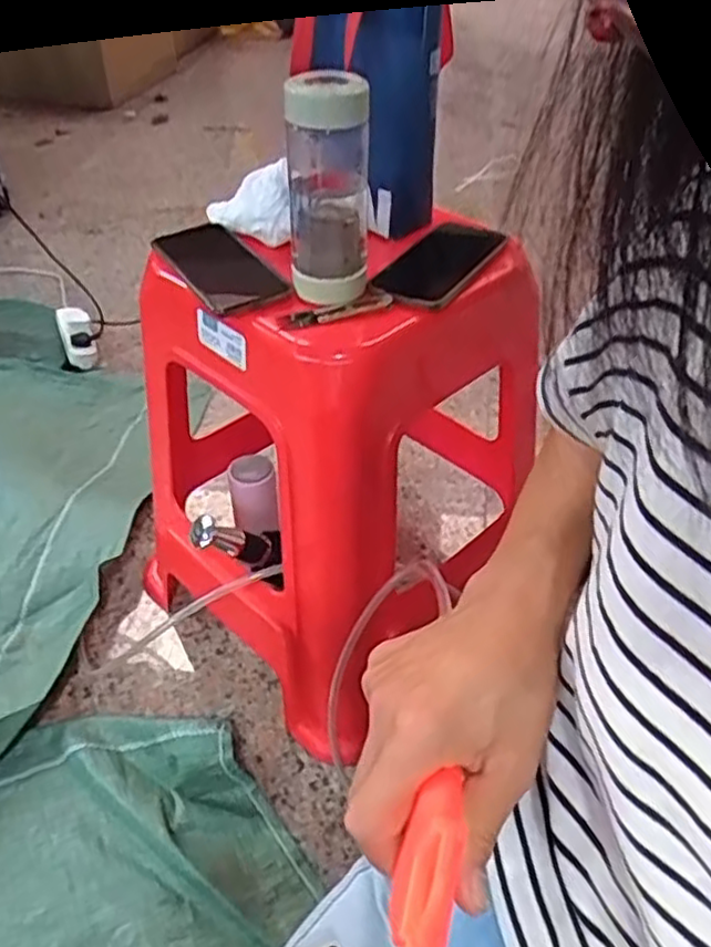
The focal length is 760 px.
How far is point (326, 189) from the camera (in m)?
0.595
